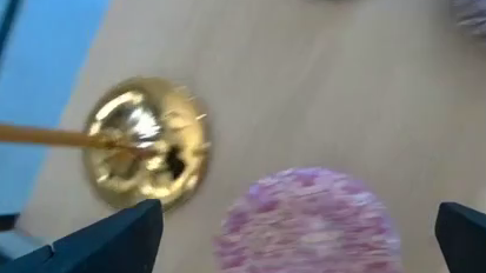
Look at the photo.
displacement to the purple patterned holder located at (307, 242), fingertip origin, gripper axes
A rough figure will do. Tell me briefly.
The move is 4mm to the right, 13mm down and 7mm forward.
